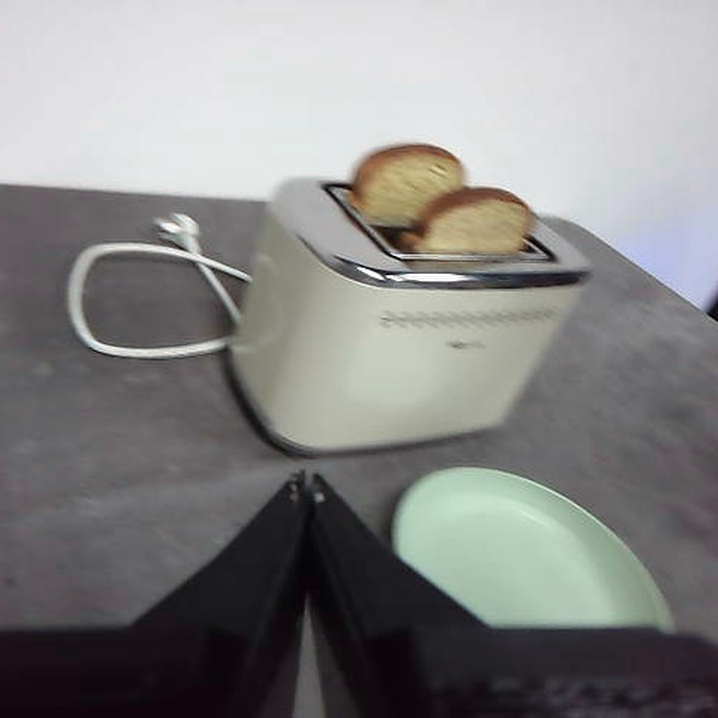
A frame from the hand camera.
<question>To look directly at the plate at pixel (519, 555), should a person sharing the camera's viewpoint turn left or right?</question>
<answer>Right</answer>
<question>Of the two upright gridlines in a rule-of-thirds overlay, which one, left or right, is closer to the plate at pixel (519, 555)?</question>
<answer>Right</answer>
